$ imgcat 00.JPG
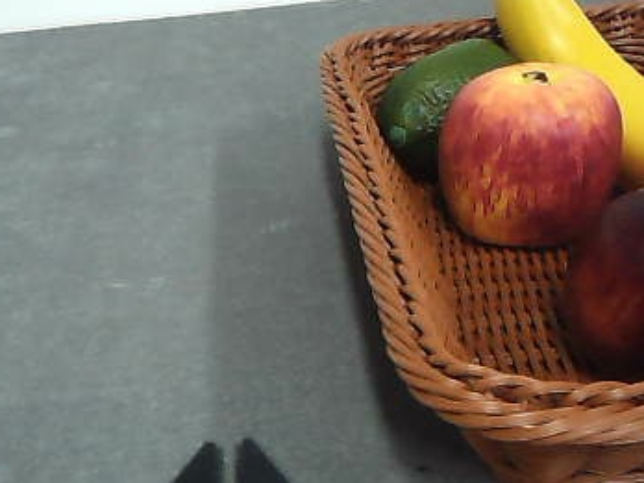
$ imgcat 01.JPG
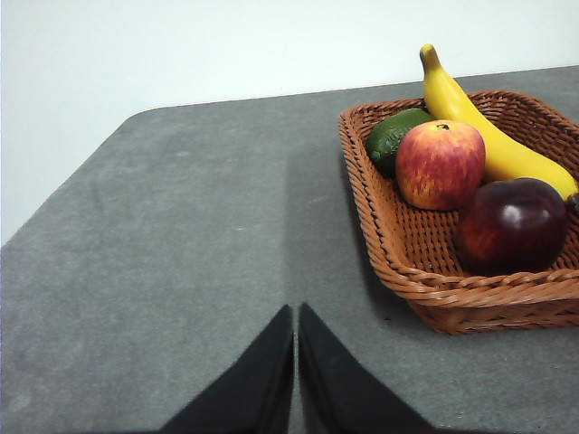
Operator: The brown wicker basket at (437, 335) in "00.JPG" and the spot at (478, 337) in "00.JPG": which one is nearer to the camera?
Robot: brown wicker basket at (437, 335) in "00.JPG"
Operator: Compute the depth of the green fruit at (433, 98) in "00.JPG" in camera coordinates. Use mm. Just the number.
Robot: 383
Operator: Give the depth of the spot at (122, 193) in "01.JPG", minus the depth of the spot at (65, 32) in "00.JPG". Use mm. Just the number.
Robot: -242
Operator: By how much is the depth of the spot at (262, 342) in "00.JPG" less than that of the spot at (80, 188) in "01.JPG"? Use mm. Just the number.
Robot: 143
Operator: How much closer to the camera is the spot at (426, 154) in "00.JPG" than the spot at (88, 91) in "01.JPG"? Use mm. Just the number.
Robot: 304
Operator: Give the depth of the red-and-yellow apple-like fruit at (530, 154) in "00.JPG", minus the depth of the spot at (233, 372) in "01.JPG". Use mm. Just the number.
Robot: 240
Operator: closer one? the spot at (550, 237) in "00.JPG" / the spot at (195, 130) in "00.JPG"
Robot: spot at (550, 237) in "00.JPG"
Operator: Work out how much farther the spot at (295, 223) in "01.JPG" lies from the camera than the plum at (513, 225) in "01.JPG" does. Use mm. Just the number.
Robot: 135
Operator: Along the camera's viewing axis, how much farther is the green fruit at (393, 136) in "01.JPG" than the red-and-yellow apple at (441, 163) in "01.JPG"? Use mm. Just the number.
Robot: 62
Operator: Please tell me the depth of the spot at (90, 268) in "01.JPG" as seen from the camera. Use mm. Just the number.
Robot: 344
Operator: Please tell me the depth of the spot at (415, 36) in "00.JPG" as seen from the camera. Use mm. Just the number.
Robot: 448
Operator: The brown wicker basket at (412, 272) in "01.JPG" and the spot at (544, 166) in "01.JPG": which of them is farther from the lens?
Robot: spot at (544, 166) in "01.JPG"
